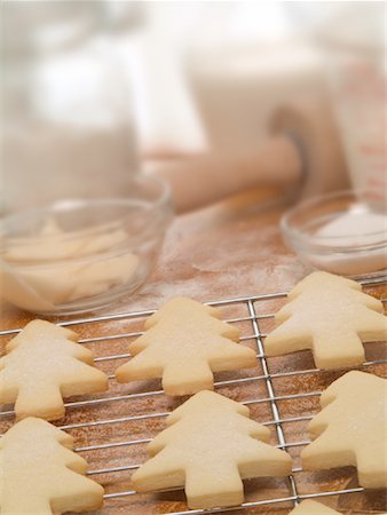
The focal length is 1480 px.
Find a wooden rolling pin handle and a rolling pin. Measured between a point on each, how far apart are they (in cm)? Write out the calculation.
Wooden rolling pin handle: at (230, 173), depth: about 113.0 cm
Rolling pin: at (266, 165), depth: about 113.5 cm
Offset across the image: about 2.8 cm
Depth offset = 113.5 - 113.0 = 0.5 cm
Distance = sqrt(offset across the image^2 + depth offset^2) = sqrt(2.8^2 + 0.5^2) = 2.8 cm
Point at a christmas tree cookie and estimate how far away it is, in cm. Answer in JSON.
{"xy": [210, 452], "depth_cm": 76.9}
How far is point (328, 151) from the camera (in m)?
1.132
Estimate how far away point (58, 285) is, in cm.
93.4
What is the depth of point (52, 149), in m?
1.223
